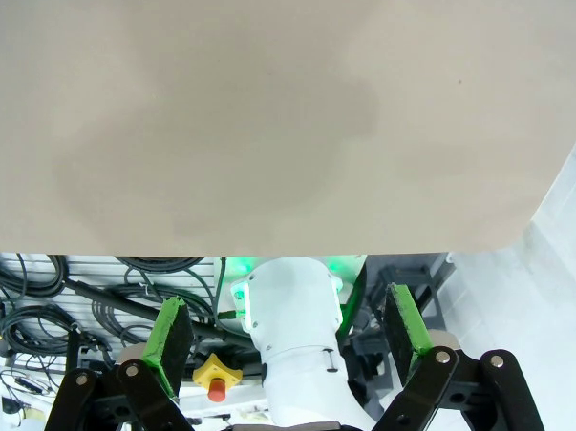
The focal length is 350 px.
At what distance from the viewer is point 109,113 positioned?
0.682 ft

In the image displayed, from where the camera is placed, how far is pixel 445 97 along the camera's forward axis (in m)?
0.211

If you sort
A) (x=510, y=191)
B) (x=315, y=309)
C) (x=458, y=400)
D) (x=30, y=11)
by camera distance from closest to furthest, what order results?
(x=458, y=400), (x=30, y=11), (x=510, y=191), (x=315, y=309)

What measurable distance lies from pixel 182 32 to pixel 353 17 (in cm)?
10.1

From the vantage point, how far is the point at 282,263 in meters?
0.513

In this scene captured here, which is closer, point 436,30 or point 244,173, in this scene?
point 436,30

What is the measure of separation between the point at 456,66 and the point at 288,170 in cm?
13.8

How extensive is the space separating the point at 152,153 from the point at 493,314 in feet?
5.129

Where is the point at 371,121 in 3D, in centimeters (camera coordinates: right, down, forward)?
(5.6, -6.3, 22.2)

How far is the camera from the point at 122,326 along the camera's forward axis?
1.972 ft

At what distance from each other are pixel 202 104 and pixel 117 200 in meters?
0.109

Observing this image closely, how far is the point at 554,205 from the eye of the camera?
1.104m

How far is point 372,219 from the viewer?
27.5 centimetres

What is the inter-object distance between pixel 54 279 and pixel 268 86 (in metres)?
0.524

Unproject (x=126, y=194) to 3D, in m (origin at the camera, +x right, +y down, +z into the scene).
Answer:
(-0.124, -0.017, 0.249)

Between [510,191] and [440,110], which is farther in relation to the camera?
[510,191]

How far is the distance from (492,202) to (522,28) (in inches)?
5.95

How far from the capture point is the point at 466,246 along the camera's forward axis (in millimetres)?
301

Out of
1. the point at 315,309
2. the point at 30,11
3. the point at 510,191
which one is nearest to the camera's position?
the point at 30,11

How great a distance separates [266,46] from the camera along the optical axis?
18.9 cm

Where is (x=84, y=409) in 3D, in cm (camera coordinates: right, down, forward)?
(-5.3, 5.1, 7.0)

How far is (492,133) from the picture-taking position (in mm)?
228
